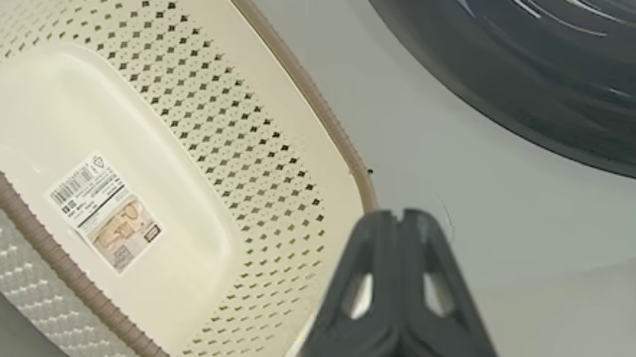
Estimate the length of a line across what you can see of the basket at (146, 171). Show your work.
Actual span: about 23.2 cm
Opposite edges: (3, 294), (287, 50)
Span in pixels = sqrt((287 - 3)^2 + (294 - 50)^2) = 374 px
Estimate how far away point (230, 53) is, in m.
0.511
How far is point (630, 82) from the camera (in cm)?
43.8
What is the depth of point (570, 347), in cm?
97.4
